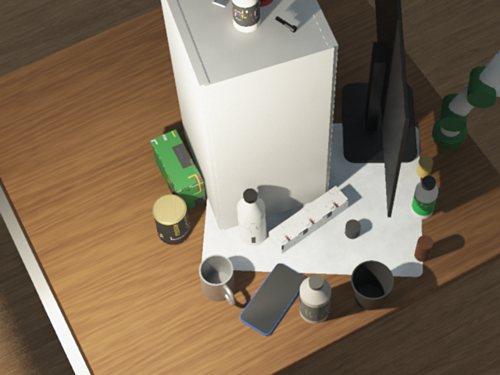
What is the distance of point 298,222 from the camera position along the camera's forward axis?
2238 millimetres

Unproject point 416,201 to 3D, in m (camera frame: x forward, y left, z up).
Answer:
(2.227, -0.365, -0.032)

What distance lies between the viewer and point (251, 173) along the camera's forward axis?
2.103m

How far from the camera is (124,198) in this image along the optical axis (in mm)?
2329

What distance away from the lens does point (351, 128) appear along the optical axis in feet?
7.828

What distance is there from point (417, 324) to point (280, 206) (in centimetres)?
75.4

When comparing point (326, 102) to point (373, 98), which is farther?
point (373, 98)

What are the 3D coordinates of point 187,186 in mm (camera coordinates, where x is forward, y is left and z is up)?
(2224, 136, 3)

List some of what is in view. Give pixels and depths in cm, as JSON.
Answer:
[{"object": "bottle", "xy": [424, 198], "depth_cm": 219.6}, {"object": "can", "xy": [171, 219], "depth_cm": 217.4}]

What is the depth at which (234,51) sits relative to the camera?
181.8 cm

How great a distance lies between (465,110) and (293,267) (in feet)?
1.677

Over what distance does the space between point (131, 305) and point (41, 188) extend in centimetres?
37.1

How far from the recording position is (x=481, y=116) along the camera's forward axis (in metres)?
3.140

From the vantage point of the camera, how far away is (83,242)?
2.279m

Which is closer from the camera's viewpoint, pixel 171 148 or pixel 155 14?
pixel 171 148

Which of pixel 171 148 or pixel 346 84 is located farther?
pixel 346 84

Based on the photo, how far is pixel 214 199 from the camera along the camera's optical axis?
2.172 m

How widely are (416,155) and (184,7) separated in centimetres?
74.0
